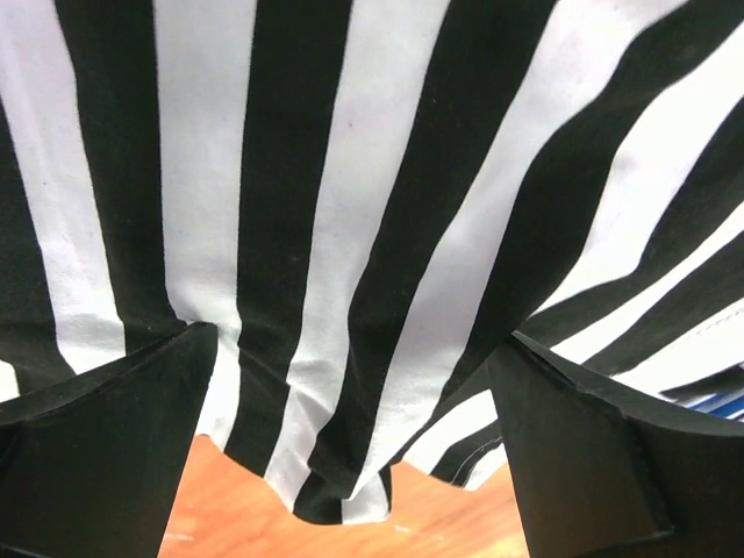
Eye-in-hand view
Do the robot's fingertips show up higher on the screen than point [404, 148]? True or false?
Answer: false
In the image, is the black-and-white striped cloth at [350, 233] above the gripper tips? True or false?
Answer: true
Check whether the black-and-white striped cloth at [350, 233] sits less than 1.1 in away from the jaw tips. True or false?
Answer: false
